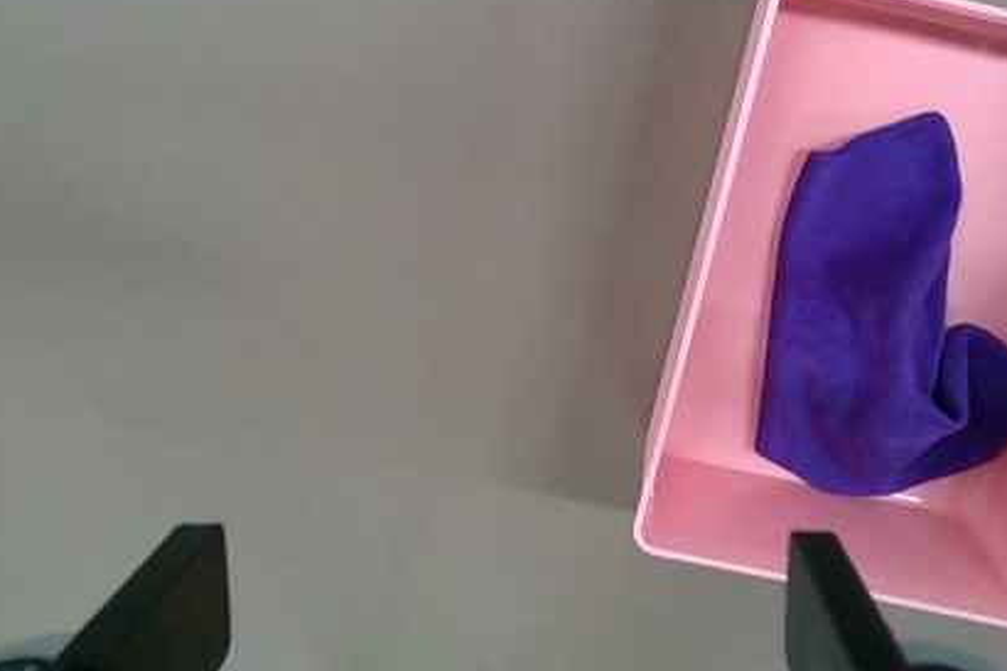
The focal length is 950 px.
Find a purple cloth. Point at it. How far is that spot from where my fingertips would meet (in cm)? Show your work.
Where the fingertips would meet: pixel (518, 551), depth ~ 16.4 cm
Purple cloth: pixel (882, 399), depth ~ 55.2 cm
Forward = object depth - fingertip depth = 55.2 - 16.4 = 38.8 cm
Right of the fingertips ~ 18.7 cm
Down from the fingertips ~ 5.3 cm
Total distance = sqrt(forward**2 + right**2 + down**2) = sqrt(38.8**2 + 18.7**2 + 5.3**2) = 43.4 cm
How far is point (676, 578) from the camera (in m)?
0.633
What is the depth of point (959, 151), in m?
0.559
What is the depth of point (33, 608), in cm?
65.6
